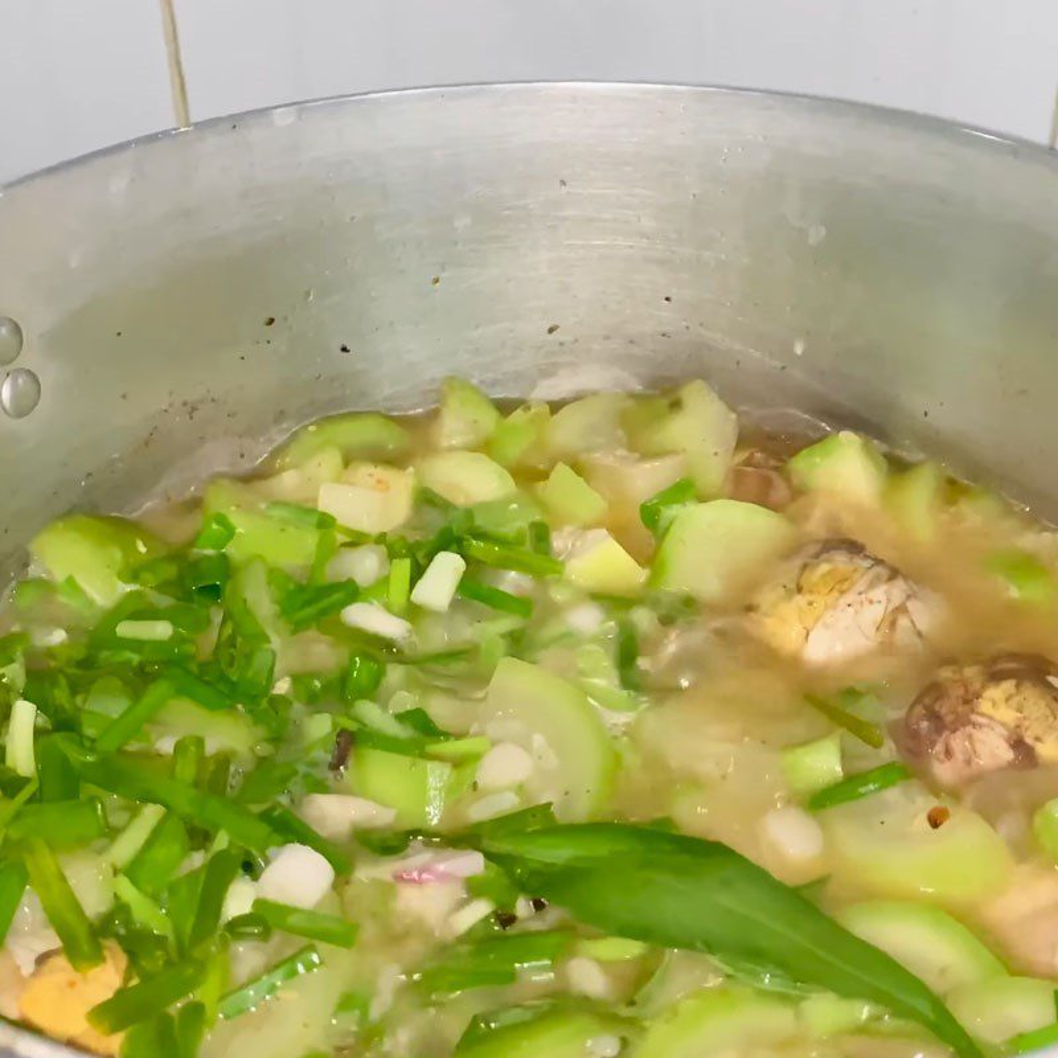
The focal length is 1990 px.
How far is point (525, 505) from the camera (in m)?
0.49
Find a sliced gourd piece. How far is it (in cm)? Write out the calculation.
Pixel: (915, 848)
Endpoints: (823, 827), (1011, 869)
Span in the image = √((1011 − 823)² + (869 − 827)²) = 193 px
Physical span ≈ 4.0 cm
Depth = focal length × physical span / span in the image = 1990 × 4.0 / 193 = 41.2 cm
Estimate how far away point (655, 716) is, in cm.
44.0
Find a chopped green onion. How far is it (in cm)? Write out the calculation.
Pixel: (176, 799)
Endpoints: (76, 759), (274, 839)
Span in the image = √((274 − 76)² + (839 − 759)²) = 214 px
Physical span ≈ 4.4 cm
Depth = focal length × physical span / span in the image = 1990 × 4.4 / 214 = 40.9 cm
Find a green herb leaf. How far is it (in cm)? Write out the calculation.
Pixel: (61, 906)
Endpoints: (28, 840), (90, 968)
Span in the image = √((90 − 28)² + (968 − 840)²) = 142 px
Physical span ≈ 2.8 cm
Depth = focal length × physical span / span in the image = 1990 × 2.8 / 142 = 39.2 cm
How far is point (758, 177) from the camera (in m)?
0.47
